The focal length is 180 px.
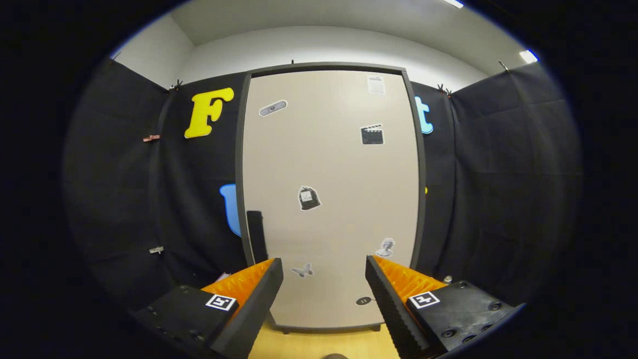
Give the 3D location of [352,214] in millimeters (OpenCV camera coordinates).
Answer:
(61, 74, 319)

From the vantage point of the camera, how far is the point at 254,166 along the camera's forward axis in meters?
0.318

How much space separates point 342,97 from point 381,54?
1186 mm

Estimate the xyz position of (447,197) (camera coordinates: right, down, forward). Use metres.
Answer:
(0.723, 0.110, 0.827)

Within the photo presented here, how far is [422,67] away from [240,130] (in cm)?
152.0

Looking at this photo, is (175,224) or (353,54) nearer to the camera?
(175,224)

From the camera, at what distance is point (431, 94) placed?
0.830 m

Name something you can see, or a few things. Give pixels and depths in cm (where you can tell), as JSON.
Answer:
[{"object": "dark handle", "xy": [256, 235], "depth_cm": 31.6}, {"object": "single shoe cabinet", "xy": [329, 198], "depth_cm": 31.9}, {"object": "wooden floor", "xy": [309, 352]}]

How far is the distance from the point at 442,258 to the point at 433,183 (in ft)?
1.893

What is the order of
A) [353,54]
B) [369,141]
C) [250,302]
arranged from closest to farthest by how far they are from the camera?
1. [250,302]
2. [369,141]
3. [353,54]

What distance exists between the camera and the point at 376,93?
31.3 cm

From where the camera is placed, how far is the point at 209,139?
771 mm

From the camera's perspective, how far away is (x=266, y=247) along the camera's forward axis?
12.64 inches

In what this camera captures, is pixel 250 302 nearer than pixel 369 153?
Yes

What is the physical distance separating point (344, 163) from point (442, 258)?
3.598 ft

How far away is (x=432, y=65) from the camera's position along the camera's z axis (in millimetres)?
1011

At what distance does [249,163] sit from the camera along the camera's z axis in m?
0.318

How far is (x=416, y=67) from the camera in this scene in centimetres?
99.8
